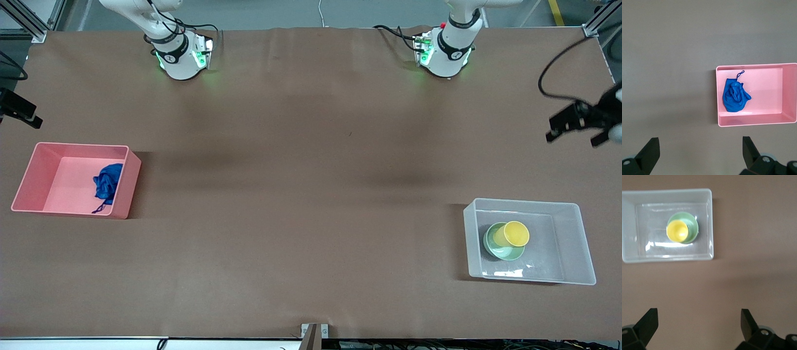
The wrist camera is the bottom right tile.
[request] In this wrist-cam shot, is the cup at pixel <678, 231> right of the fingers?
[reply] No.
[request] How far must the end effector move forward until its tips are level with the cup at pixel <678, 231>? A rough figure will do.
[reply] 35 centimeters.
